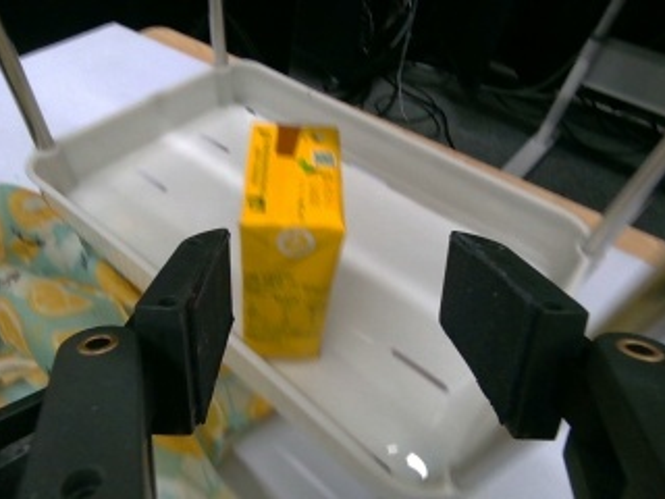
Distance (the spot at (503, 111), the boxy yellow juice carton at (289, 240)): 184 centimetres
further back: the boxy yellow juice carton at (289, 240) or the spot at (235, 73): The spot at (235, 73)
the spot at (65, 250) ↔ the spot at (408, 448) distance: 23 centimetres
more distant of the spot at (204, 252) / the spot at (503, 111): The spot at (503, 111)
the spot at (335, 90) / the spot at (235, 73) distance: 146 centimetres
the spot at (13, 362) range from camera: 23 centimetres
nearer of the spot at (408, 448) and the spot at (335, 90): The spot at (408, 448)
